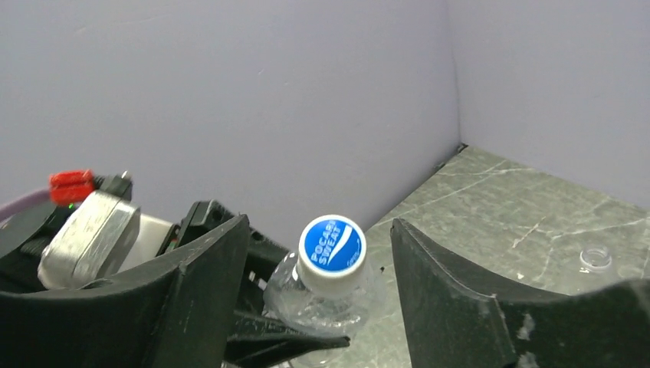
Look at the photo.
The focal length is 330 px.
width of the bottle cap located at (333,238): 2.9 centimetres
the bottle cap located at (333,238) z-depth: 14.6 centimetres
